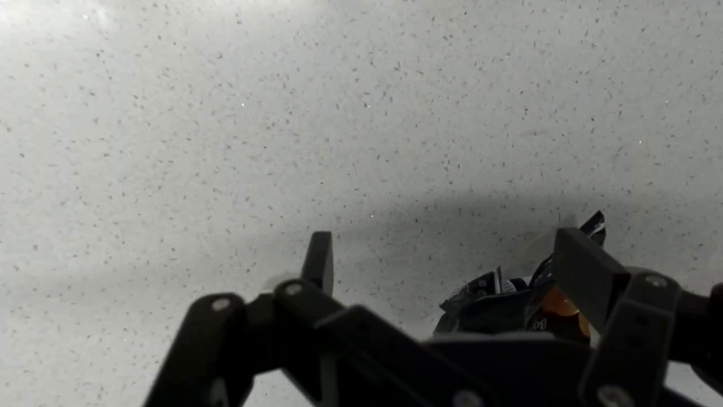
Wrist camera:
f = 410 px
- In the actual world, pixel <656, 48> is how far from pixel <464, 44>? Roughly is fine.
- 0.12 m
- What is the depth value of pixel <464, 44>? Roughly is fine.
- 0.26 m
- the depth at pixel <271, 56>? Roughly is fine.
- 0.25 m
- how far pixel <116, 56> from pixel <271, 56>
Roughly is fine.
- 0.09 m
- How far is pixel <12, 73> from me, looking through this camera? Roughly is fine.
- 0.25 m
